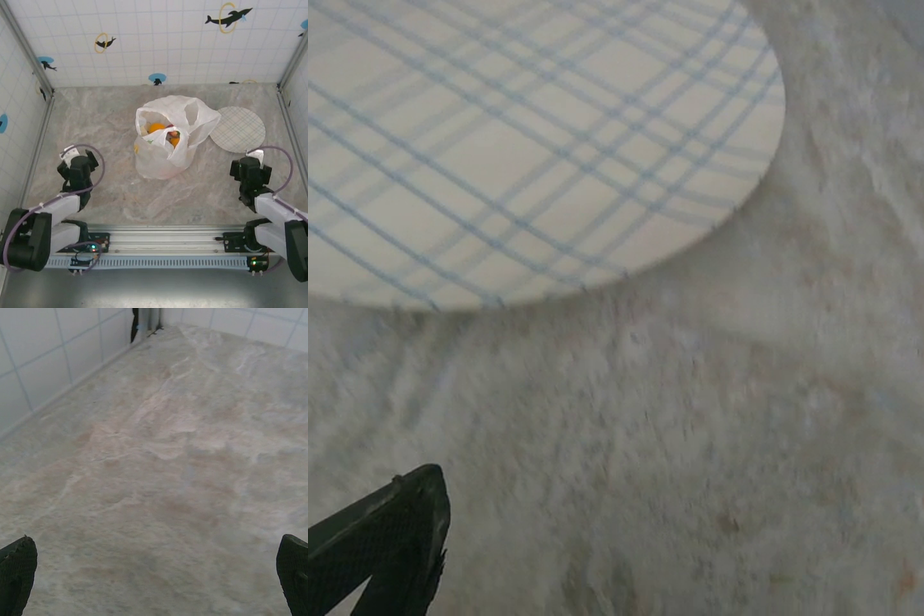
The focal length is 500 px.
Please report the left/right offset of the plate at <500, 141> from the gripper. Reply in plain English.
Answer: Something like 2.9 inches to the left.
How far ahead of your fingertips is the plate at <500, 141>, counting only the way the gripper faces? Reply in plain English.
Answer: Approx. 5.1 inches.
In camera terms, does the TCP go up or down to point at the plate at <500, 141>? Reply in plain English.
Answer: Move the hand up.
